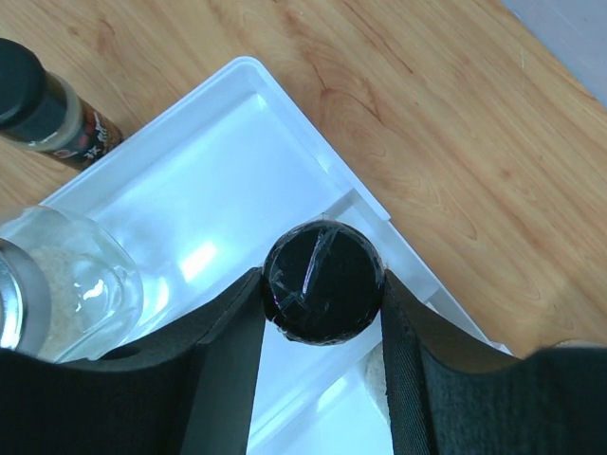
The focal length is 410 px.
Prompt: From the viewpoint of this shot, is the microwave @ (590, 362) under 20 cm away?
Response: no microwave in this image

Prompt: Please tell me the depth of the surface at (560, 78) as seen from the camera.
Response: 29.4 cm

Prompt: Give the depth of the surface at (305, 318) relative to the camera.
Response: 13.1 cm

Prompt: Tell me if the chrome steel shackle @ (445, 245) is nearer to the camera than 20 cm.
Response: not in frame

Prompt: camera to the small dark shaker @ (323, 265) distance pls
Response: 13.3 cm

